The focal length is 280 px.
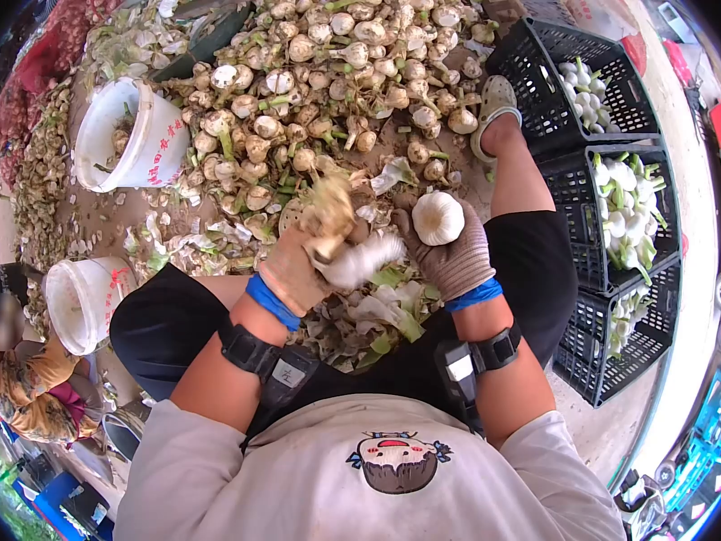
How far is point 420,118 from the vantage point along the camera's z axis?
0.495 m

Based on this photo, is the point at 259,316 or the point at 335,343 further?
the point at 335,343

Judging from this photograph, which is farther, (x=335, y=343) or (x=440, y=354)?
(x=335, y=343)

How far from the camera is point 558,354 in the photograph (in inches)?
24.90

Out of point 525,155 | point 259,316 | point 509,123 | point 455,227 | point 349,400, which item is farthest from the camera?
point 509,123

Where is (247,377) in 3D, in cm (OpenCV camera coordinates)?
(-10.8, 10.2, 23.8)

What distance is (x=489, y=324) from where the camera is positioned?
0.265 m

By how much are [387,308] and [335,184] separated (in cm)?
29.5

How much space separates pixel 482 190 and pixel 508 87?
27.5 centimetres

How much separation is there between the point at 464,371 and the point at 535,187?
33.5 centimetres

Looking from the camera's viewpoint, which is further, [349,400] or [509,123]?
[509,123]

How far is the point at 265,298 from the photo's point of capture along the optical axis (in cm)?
24.4

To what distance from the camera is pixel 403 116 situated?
0.554 m

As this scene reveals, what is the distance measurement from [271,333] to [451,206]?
218mm

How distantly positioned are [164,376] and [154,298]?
10.1 centimetres

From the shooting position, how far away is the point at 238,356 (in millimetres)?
235

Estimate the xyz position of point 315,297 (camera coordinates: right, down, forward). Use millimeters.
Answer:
(-44, 26, 271)

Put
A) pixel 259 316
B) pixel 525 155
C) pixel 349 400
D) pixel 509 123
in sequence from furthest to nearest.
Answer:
pixel 509 123 → pixel 525 155 → pixel 349 400 → pixel 259 316

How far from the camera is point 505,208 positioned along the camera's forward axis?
1.297 ft

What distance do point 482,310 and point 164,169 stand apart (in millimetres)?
668

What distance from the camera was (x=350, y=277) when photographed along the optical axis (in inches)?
9.81

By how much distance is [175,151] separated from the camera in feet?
1.559

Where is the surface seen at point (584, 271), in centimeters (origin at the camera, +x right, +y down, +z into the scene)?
(49.0, -0.2, 46.2)
